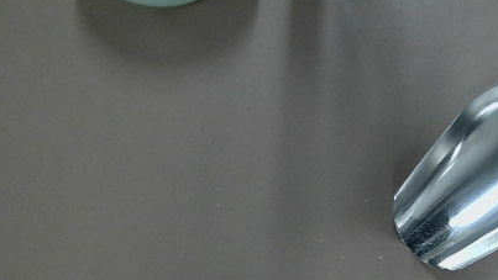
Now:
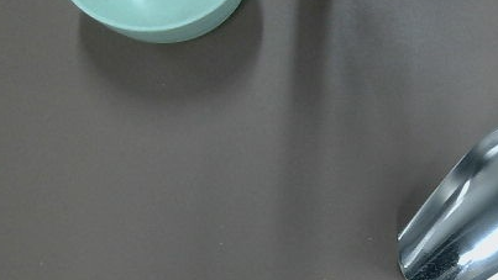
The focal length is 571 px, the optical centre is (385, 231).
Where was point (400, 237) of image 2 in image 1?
[396, 198]
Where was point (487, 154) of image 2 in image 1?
[480, 115]
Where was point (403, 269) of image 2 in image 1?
[398, 230]
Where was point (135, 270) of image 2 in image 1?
[133, 232]
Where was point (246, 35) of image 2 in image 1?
[242, 0]
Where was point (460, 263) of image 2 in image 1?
[454, 223]
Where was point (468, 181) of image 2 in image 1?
[461, 142]
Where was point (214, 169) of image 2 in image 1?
[211, 132]
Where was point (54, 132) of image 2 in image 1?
[53, 97]
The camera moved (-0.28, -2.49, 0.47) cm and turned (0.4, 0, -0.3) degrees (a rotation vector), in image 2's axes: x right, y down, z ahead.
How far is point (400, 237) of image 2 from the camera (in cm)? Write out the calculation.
Same point in image 1: (396, 198)
Lens distortion: small
Corrected for the turn = (396, 198) rotated by (-0.4, 0, 0.3) degrees = (396, 202)
Disparity in y = 202 - 237 = -35 px
Pixels from centre = 202 - 231 = -29 px
Depth = (focal length * move down - pixels from centre * move ahead) / disparity = (571 * (-2.49) - (-29) * 0.47) / (-35) = (-1421.79 - (-13.63)) / (-35) = -1408.16 / (-35) = 40.2 cm
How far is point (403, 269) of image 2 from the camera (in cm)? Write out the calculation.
Same point in image 1: (398, 230)
Lens distortion: small
Corrected for the turn = (398, 230) rotated by (-0.4, 0, 0.3) degrees = (398, 234)
Disparity in y = 234 - 269 = -35 px
Pixels from centre = 234 - 231 = 3 px
Depth = (focal length * move down - pixels from centre * move ahead) / disparity = (571 * (-2.49) - 3 * 0.47) / (-35) = (-1421.79 - 1.41) / (-35) = -1423.2 / (-35) = 40.7 cm
